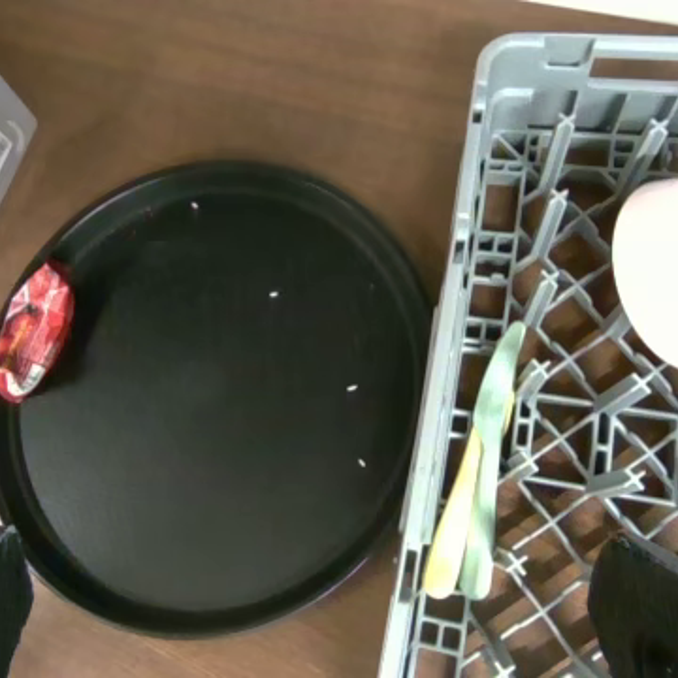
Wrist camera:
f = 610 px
Operator: The black tray at (196, 462): how far in front of the fingers, along the direction the hand points?
Robot: 304 millimeters
Operator: The black tray at (196, 462): left or right of the hand?
Robot: Left
